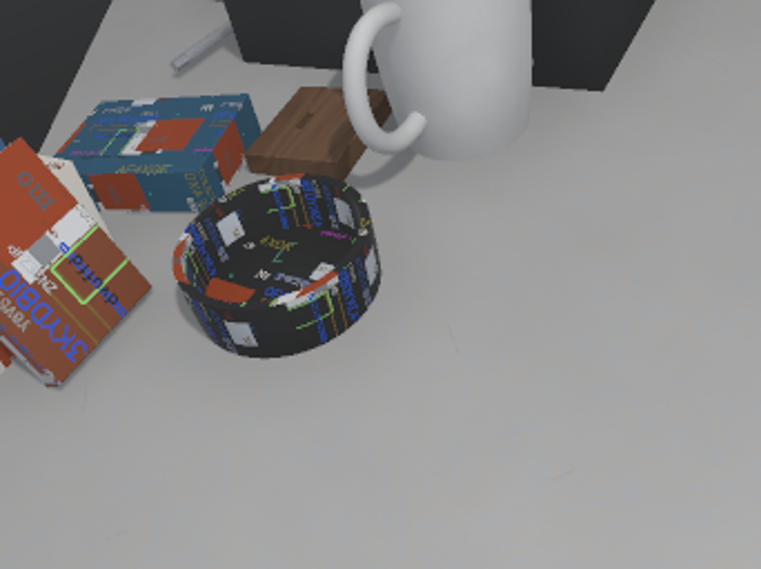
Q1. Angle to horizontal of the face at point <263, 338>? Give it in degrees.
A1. 87

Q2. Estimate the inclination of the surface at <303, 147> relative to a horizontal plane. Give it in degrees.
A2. 2

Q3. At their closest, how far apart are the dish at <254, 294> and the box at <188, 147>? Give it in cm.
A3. 3.3

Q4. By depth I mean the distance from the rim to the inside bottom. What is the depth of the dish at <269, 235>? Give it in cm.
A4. 2.7

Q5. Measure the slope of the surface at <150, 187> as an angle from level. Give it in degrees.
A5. 90

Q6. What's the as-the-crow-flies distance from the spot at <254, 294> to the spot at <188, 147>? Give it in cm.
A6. 10.1

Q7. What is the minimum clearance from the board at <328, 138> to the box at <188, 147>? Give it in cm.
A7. 0.7

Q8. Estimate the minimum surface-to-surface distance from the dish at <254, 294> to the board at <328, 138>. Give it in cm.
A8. 3.1

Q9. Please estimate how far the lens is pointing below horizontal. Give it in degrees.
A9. 42

